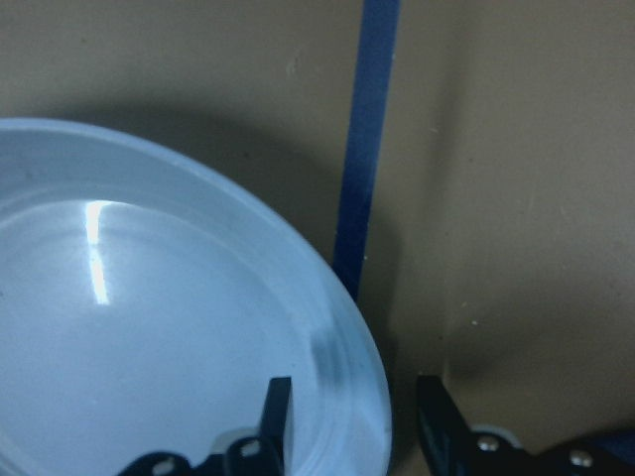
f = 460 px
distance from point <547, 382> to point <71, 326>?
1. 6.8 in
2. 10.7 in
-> 1
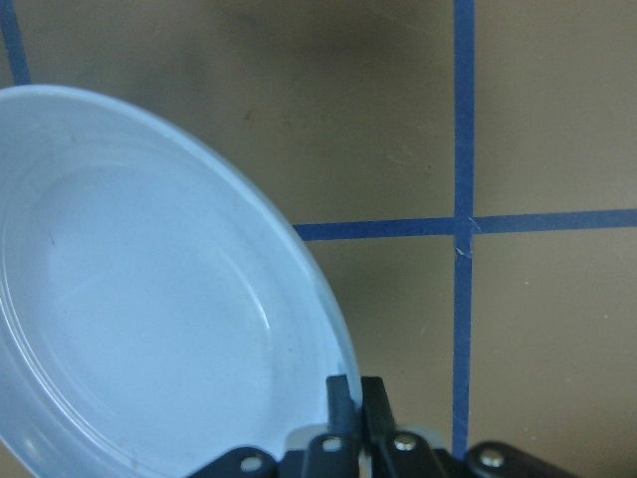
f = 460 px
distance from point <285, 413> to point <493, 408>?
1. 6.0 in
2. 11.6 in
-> 1
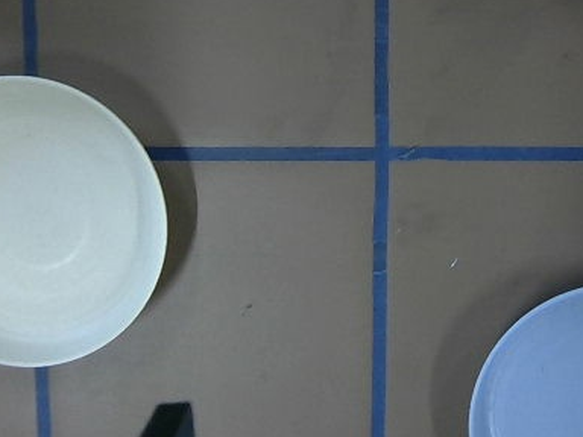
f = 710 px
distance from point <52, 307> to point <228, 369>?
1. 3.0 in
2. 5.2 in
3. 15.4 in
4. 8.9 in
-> 2
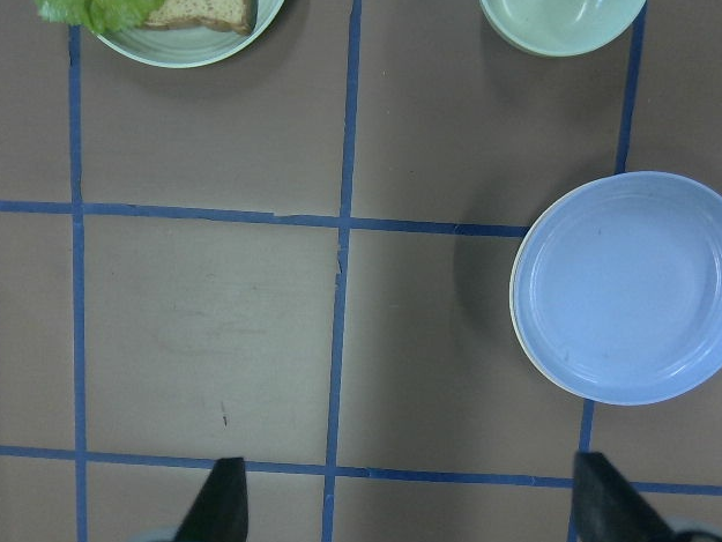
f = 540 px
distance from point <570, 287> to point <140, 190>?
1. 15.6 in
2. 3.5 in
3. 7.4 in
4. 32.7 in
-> 1
